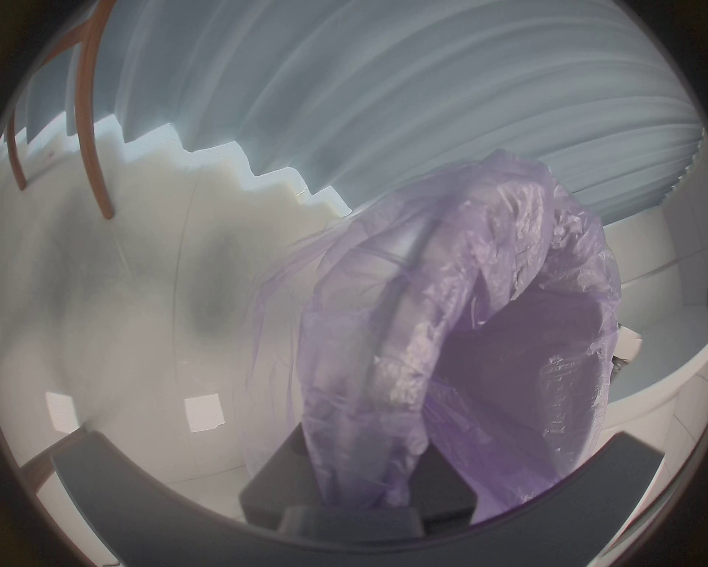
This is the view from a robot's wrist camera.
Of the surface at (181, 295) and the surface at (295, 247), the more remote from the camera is the surface at (295, 247).
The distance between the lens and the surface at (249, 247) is 44.6 cm.
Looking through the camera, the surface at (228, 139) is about 38.5 cm away.
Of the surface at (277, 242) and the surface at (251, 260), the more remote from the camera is the surface at (277, 242).
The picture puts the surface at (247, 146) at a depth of 40.4 cm.
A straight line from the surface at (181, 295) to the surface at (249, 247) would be 20.2 cm long.
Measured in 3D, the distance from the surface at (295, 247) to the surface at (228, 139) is 37.4 cm.
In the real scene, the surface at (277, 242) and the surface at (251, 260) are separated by 10.0 cm, point to point.
